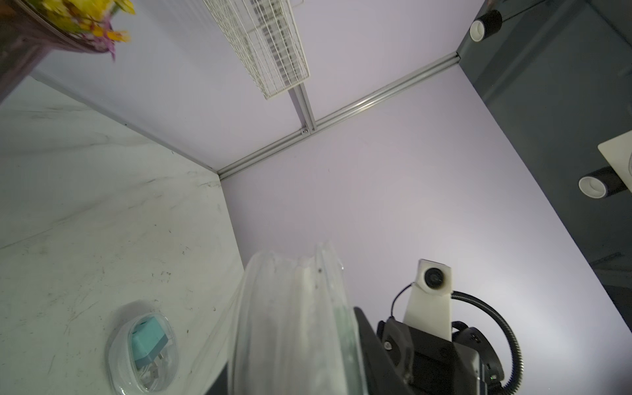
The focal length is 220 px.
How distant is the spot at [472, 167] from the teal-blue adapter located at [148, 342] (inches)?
They're about 35.7 inches apart.

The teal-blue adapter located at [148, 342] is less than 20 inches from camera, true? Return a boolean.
True

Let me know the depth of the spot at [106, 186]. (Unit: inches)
The spot at [106, 186] sits about 15.4 inches away.

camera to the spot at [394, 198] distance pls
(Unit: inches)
Close to 29.6 inches.

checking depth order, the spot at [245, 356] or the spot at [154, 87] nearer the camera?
the spot at [245, 356]

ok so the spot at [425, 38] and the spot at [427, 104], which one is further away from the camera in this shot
The more distant is the spot at [427, 104].

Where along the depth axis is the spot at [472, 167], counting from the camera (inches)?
Its depth is about 28.5 inches.

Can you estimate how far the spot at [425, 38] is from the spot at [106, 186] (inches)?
Straight line: 33.6 inches.

